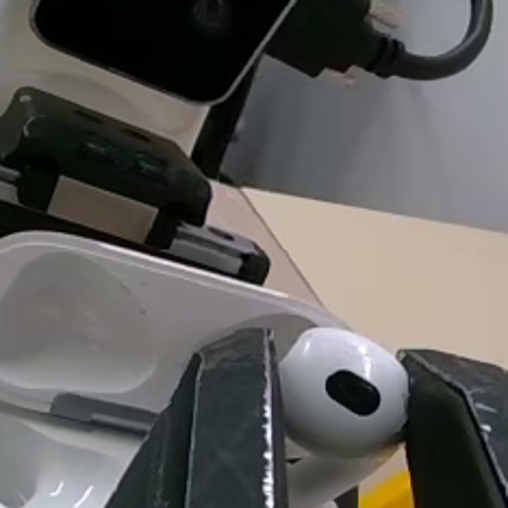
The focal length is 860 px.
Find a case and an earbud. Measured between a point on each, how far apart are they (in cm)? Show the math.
Case: pixel (61, 448), depth ~ 10.9 cm
Earbud: pixel (344, 389), depth ~ 9.4 cm
Gap in the image plane ~ 3.6 cm
Depth gap = 10.9 - 9.4 = 1.5 cm
Straight-line distance = sqrt(gap in the image plane**2 + depth gap**2) = sqrt(3.6**2 + 1.5**2) = 3.9 cm
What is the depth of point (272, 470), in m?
0.07
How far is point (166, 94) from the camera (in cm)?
16.0
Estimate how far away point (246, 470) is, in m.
0.07
